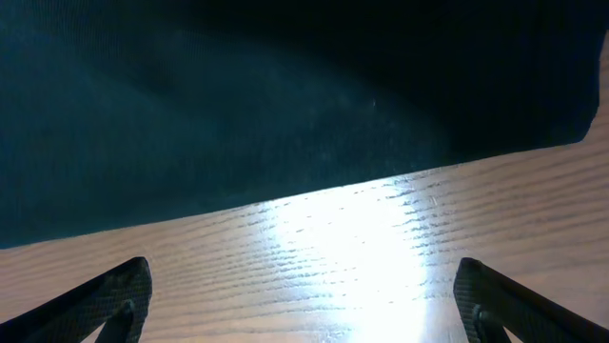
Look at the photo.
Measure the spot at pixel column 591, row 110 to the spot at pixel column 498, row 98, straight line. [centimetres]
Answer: 3.4
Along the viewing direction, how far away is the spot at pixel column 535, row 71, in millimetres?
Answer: 112
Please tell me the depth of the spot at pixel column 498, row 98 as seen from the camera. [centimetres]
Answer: 11.8
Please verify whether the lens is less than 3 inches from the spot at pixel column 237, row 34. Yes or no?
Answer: no
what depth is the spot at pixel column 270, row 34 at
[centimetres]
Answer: 12.1
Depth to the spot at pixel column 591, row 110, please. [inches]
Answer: 4.5
